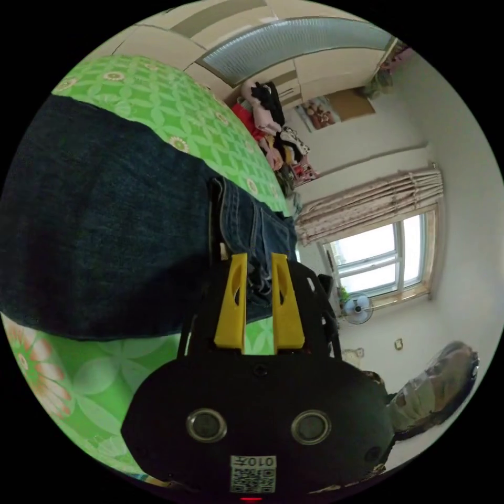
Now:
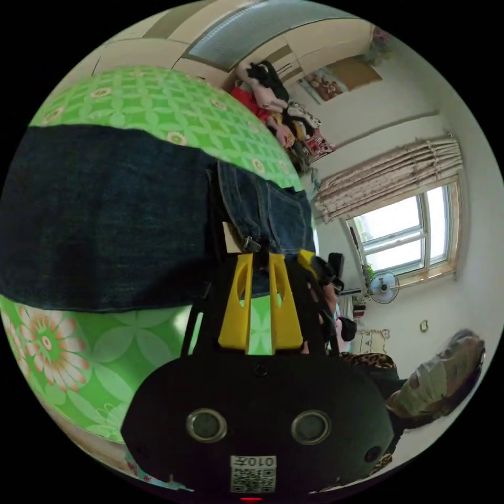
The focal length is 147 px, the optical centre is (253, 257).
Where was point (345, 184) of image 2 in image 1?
[325, 210]
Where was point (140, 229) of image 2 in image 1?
[130, 241]
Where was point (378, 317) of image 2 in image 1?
[352, 337]
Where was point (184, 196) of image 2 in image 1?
[181, 209]
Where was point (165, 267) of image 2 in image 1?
[157, 290]
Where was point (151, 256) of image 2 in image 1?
[141, 275]
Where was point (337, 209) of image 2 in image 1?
[315, 233]
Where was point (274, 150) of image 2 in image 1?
[266, 172]
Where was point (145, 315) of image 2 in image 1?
[132, 345]
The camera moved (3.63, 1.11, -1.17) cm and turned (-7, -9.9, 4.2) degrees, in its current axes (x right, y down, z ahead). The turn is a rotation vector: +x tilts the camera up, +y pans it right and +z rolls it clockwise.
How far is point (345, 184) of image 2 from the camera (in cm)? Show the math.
Match in image 1: (325, 210)
Lens distortion: too large to triangulate
Estimated depth ≈ 145.2 cm
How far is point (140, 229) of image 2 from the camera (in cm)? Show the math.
Match in image 1: (130, 241)
Lens distortion: too large to triangulate
Estimated depth ≈ 15.6 cm
